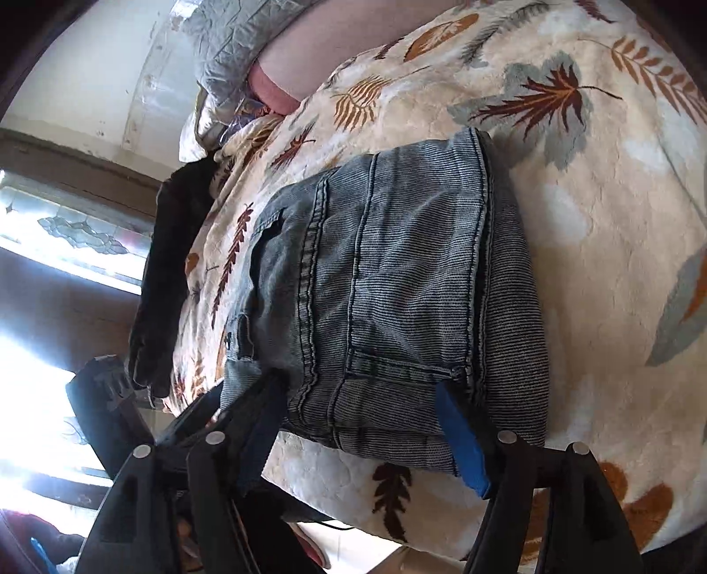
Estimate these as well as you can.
d(the black garment at pixel <167, 274>, the surface at <402, 456>): 690 mm
the black garment at pixel <167, 274> or the surface at <270, 293> farther away: the black garment at pixel <167, 274>
the surface at <391, 524> vs the surface at <572, 310> farther: the surface at <391, 524>
deeper object, the surface at <370, 374> vs the surface at <466, 362>: the surface at <370, 374>
the surface at <374, 360> z distance from camera: 130 mm
the surface at <402, 456> depth value: 116 mm
